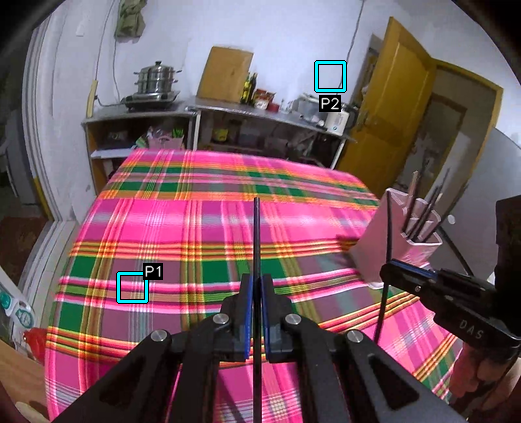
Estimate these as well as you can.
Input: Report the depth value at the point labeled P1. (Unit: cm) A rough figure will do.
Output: It's about 20 cm away.
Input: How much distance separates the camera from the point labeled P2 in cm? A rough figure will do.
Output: Approximately 127 cm.
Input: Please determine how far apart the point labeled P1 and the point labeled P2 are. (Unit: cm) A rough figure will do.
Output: Straight line: 192 cm.
